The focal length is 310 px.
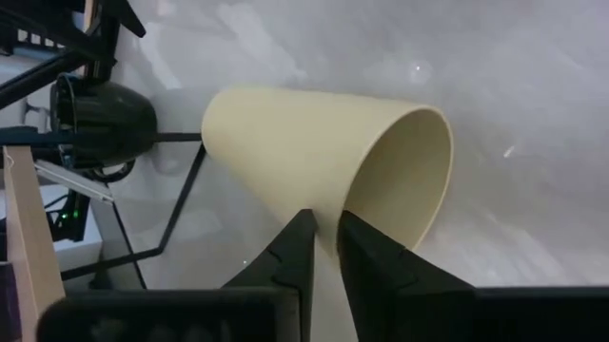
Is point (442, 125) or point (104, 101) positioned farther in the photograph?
point (104, 101)

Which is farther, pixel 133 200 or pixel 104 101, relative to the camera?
pixel 133 200

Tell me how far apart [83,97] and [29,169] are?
15.1 centimetres

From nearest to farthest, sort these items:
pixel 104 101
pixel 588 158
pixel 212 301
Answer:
pixel 212 301, pixel 588 158, pixel 104 101

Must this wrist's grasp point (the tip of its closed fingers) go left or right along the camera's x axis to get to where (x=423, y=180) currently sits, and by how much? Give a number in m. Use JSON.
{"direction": "right", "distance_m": 0.047}

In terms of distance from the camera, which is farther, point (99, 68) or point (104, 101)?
point (99, 68)

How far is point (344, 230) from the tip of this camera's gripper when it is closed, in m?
0.019

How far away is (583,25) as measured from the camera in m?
0.120

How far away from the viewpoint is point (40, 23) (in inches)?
6.93

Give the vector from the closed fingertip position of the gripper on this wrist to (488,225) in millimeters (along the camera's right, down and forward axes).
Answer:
(78, 8, 38)

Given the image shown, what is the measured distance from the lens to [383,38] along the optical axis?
7.00 inches

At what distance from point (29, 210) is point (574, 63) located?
28.1 centimetres

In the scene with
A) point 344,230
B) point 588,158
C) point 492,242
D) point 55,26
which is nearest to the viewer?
point 344,230

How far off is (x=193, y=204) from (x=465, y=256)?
0.284 m

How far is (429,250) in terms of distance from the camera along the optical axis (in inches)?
6.61

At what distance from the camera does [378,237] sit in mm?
81

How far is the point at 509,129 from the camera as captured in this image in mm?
139

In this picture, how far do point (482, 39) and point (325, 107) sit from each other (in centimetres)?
8.7

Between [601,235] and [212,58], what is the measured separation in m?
0.307

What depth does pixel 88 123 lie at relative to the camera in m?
0.313

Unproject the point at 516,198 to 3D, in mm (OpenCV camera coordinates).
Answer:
(96, 13, 139)

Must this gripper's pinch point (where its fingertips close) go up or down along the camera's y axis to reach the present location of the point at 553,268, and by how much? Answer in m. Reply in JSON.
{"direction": "down", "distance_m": 0.024}

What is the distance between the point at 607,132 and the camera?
0.117m

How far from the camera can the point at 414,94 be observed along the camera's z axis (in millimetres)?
168

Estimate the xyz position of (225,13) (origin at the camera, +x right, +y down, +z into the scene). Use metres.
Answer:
(-0.071, -0.143, 0.283)

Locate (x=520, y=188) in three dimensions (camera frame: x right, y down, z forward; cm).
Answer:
(9.8, 0.8, 13.7)
